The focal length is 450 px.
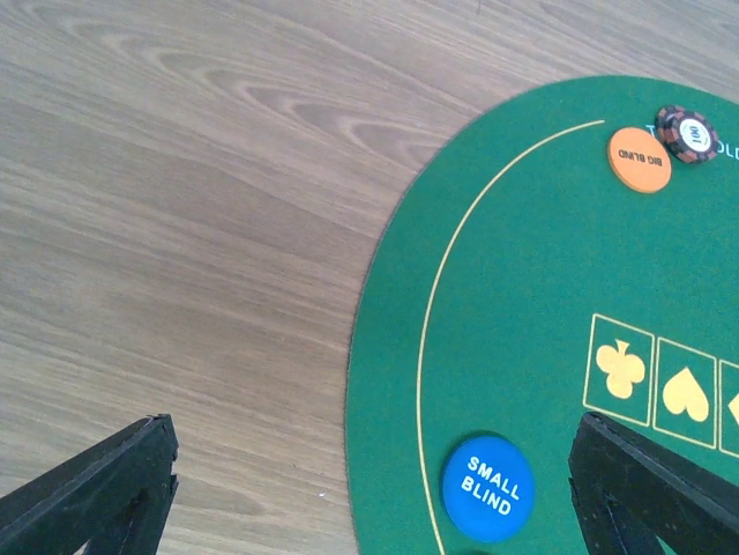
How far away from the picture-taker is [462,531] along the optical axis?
0.697 feet

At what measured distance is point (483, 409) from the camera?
0.768 feet

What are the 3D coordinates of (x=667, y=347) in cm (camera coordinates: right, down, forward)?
(18.2, 3.9, 27.2)

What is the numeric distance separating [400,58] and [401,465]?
24.3 cm

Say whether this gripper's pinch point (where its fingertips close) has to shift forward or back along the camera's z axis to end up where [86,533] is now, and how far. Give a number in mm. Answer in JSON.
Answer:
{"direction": "back", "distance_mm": 29}

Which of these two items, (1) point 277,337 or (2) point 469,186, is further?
(2) point 469,186

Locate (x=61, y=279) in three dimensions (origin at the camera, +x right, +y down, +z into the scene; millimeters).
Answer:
(-143, -1, 209)

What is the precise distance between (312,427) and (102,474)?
152 mm

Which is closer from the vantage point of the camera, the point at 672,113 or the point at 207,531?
the point at 207,531

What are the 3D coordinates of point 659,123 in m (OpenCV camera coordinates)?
(0.210, -0.114, 0.322)

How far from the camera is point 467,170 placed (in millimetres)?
275

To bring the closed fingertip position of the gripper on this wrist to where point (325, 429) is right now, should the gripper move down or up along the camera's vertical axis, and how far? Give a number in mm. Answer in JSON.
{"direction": "down", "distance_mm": 36}

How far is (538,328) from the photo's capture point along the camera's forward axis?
0.836 ft

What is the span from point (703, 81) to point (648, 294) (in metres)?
0.202

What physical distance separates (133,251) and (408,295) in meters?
0.140

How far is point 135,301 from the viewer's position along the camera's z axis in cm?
21.3

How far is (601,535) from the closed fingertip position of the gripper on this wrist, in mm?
46

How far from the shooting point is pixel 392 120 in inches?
10.84

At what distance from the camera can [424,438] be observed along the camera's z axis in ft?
0.733

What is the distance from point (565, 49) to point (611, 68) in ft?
0.128

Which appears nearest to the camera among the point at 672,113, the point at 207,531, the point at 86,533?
the point at 86,533

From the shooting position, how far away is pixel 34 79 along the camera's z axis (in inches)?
9.17

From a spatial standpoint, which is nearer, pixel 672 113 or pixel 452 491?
pixel 452 491

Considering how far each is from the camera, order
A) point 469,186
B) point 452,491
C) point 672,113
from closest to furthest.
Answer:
point 452,491, point 469,186, point 672,113

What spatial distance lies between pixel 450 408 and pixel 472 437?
0.058ft

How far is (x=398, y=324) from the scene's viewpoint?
237 mm

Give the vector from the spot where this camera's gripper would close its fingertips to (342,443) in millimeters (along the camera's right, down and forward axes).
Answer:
(-13, 43, 121)
